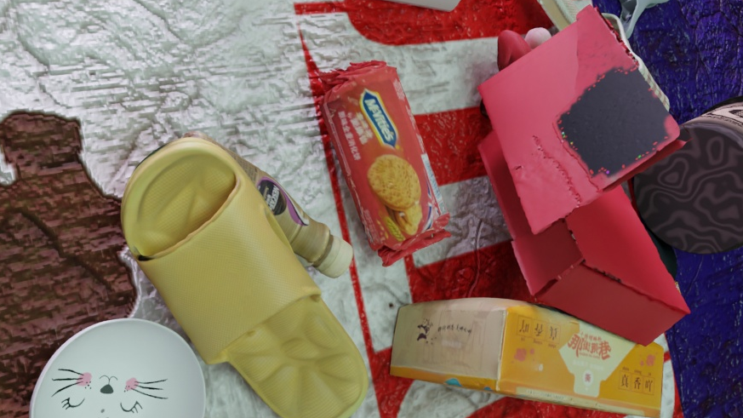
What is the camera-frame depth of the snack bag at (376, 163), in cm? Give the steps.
Opposite edges: (350, 64), (417, 250)
Actual span parallel to the image plane ≈ 17.2 cm
Span in the image = sqrt((417 - 350)^2 + (250 - 64)^2) = 198 px
Focal length ≈ 780 px
Depth = focal length * actual span / span in the image = 780 * 17.2 / 198 = 67.8 cm
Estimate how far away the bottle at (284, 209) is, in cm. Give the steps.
Opposite edges: (189, 132), (347, 271)
Actual span parallel to the image plane ≈ 16.5 cm
Span in the image = sqrt((347 - 189)^2 + (271 - 132)^2) = 210 px
Depth = focal length * actual span / span in the image = 780 * 16.5 / 210 = 61.3 cm
